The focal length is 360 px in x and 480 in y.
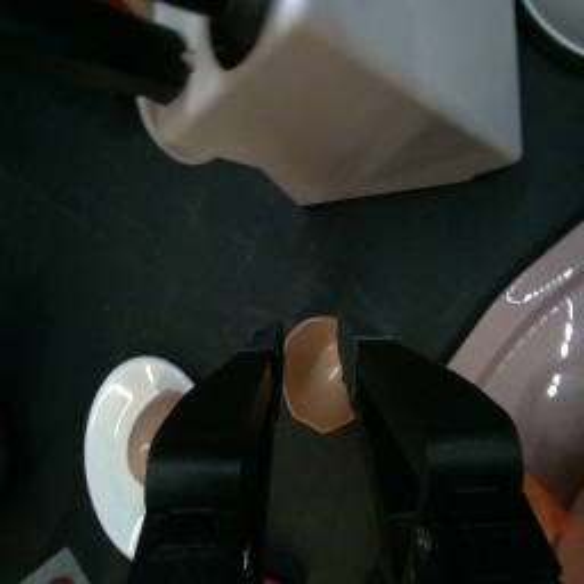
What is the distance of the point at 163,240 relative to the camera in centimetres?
22.8

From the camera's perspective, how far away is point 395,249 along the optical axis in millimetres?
182

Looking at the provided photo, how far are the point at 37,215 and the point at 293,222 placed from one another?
20.3 cm

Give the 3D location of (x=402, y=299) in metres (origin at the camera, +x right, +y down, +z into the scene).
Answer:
(0.055, 0.004, 0.181)

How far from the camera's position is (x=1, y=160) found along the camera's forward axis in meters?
0.280

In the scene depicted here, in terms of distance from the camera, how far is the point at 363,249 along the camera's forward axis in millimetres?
187

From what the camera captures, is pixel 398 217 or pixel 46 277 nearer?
pixel 398 217

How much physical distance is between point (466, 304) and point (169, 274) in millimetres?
171

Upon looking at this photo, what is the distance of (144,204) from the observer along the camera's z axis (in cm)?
23.3

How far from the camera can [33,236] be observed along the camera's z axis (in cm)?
26.7

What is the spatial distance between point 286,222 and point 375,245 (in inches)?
2.00

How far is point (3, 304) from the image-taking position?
27.6 cm

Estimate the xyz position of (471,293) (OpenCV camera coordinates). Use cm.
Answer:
(8.5, 0.1, 17.1)

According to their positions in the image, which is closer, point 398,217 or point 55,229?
point 398,217

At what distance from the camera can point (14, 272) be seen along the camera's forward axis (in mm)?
273

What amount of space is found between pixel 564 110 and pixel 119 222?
10.05 inches

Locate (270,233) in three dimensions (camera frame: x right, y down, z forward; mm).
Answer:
(-14, -24, 206)

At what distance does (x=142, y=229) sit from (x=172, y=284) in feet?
0.118

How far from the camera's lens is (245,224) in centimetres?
21.1

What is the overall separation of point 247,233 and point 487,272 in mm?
127
